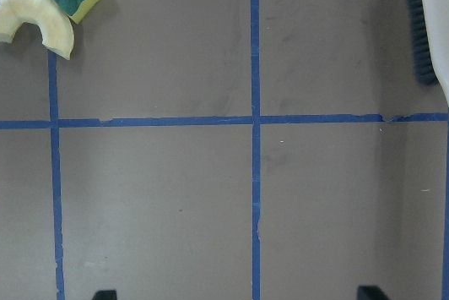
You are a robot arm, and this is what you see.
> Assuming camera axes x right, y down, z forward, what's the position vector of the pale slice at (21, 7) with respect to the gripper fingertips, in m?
(-0.221, -0.222, 0.276)
